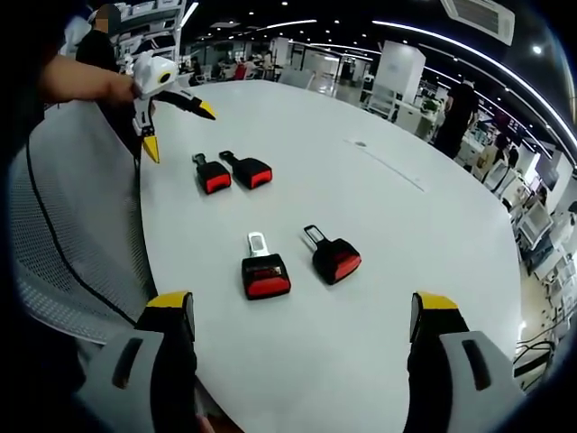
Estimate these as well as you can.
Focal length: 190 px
Tell me how far into the scene pixel (306, 182) sits, measured from the camera.

39.4 centimetres

How far is pixel (196, 161) from me, looking through this camera?

39.3 centimetres

Report the depth difference of pixel (307, 78) with respect to pixel (143, 291).

113.5 centimetres

